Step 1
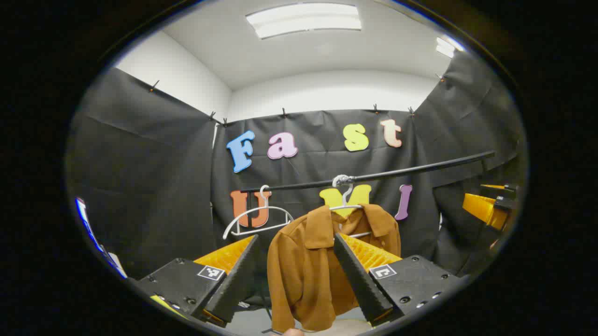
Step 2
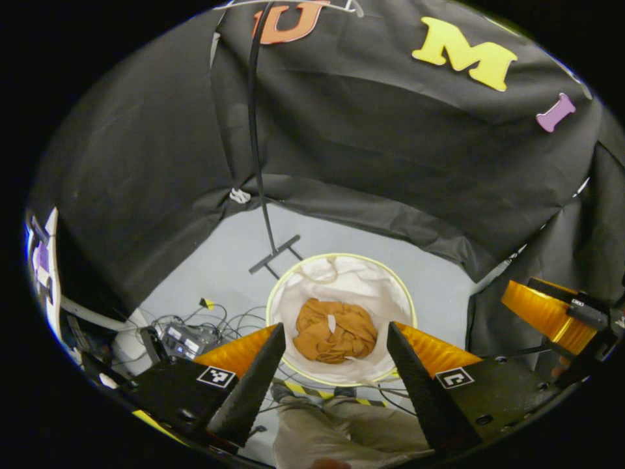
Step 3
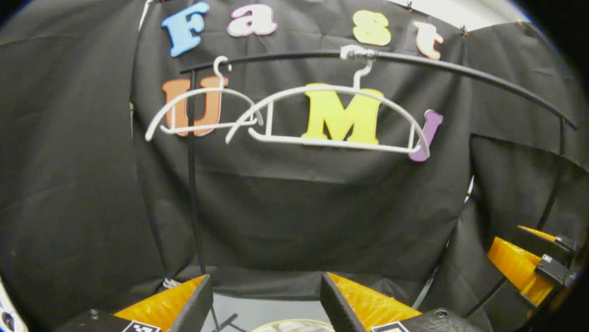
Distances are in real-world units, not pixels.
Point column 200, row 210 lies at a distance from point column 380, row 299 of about 0.996 m.
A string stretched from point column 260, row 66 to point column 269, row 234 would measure 0.845 m.
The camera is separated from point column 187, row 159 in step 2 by 0.777 m.
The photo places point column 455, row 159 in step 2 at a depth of 0.583 m.
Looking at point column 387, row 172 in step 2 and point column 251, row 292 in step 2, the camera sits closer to point column 387, row 172 in step 2.
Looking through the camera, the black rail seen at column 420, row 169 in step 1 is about 0.250 m away.
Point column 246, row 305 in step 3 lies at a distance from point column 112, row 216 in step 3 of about 0.892 m.
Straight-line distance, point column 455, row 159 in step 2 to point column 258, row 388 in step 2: 0.846 m.
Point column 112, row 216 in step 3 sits 0.705 m from the camera.
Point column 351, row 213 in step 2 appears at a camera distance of 1.017 m.
